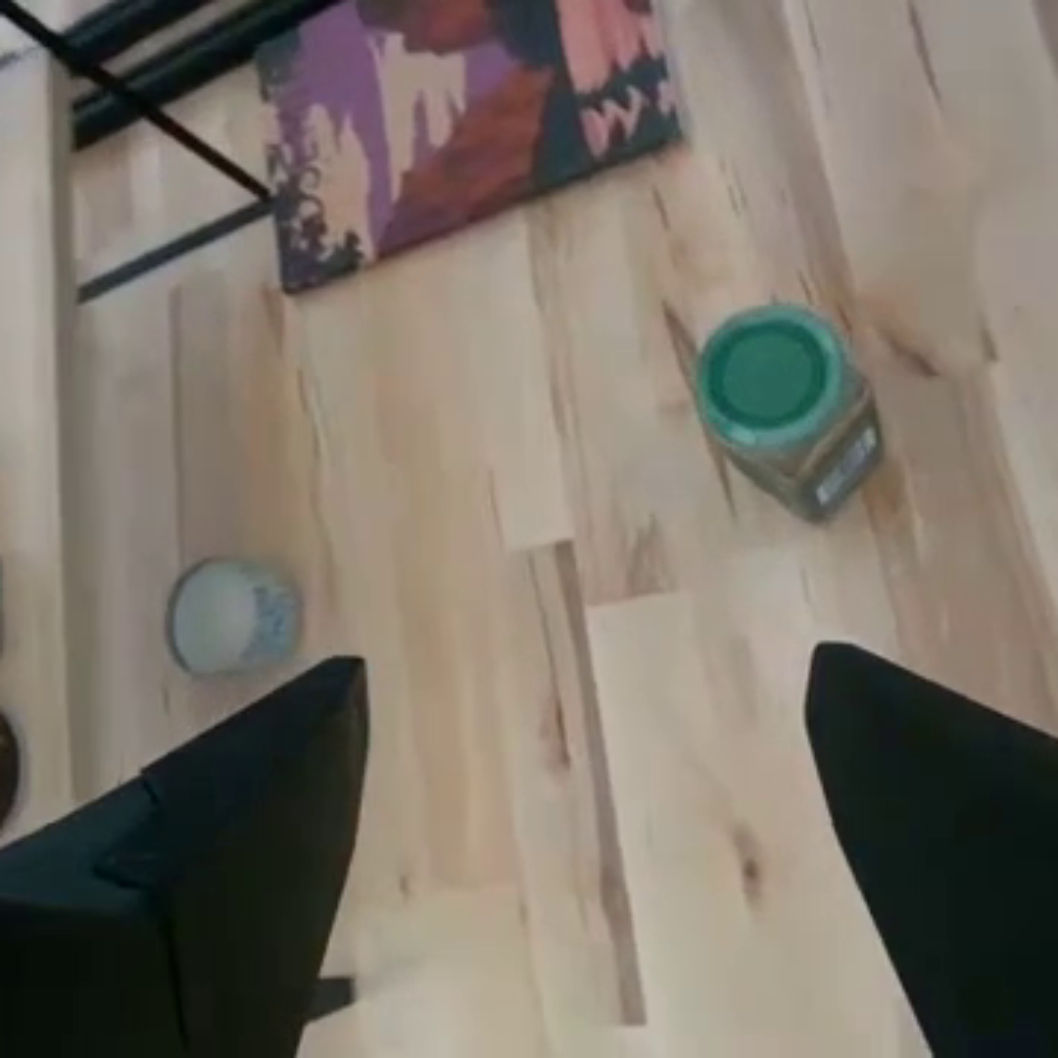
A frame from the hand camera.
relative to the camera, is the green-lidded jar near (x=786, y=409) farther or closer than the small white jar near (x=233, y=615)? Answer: closer
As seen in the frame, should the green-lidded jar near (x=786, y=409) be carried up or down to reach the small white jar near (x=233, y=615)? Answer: down
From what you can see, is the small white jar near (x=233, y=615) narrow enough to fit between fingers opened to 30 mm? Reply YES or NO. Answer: NO
